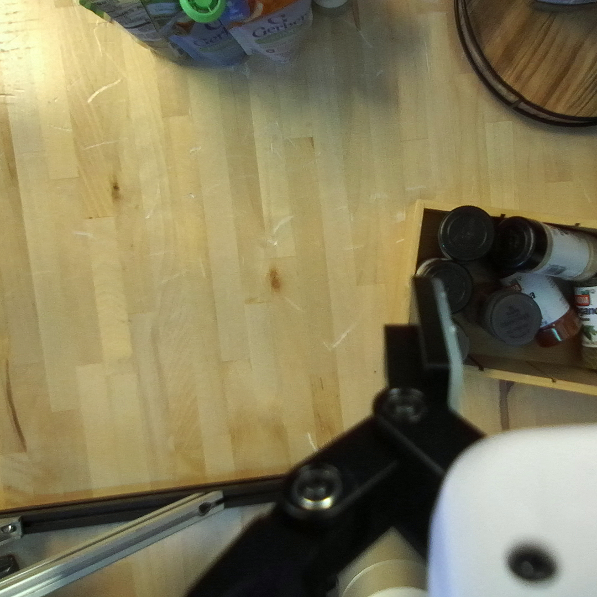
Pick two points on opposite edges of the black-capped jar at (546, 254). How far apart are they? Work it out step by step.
Real span ≈ 4.1 cm
Endpoints: (542, 274), (553, 225)
Span in pixels = sqrt((553 - 542)^2 + (274 - 225)^2) = 50 px
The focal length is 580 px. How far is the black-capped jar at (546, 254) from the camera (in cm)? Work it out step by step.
Depth = focal length * real span / span in pixels = 580 * 4.1 / 50 = 47.6 cm
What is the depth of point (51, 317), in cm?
56.5
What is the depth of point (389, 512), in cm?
11.3
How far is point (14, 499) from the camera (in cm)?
57.6
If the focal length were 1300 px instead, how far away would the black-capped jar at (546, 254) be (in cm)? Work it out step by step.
Depth = focal length * real span / span in pixels = 1300 * 4.1 / 50 = 106.6 cm
